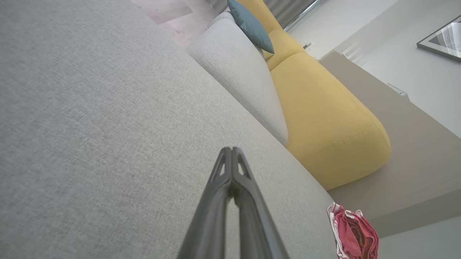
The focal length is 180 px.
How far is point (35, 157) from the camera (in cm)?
11.8
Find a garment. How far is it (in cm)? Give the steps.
Pixel: (354, 233)
Endpoints: (334, 235), (371, 226)
Size in the image = √((371 − 334)² + (235 − 226)²) = 38 px
True size ≈ 9.2 cm
Distance = focal length × true size ÷ size in the image = 180 × 9.2 ÷ 38 = 43.6 cm
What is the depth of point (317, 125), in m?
0.799
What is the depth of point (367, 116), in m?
0.696
